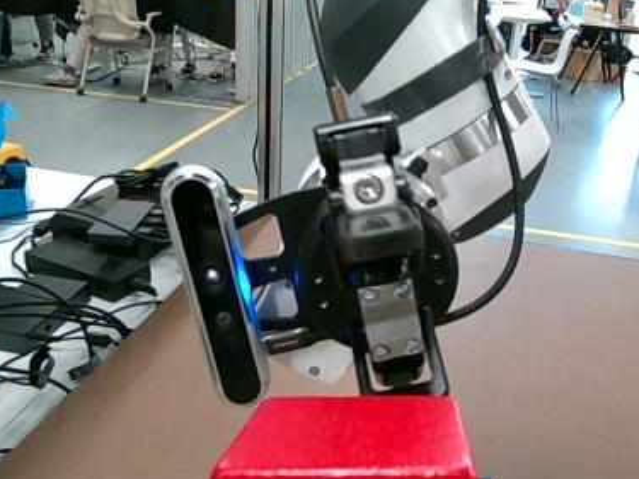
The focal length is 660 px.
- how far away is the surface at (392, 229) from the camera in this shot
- 30.9 cm
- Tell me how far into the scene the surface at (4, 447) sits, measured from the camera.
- 74.2 cm
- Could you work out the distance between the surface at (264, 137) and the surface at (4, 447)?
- 79.6 cm
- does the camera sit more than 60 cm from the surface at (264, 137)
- yes
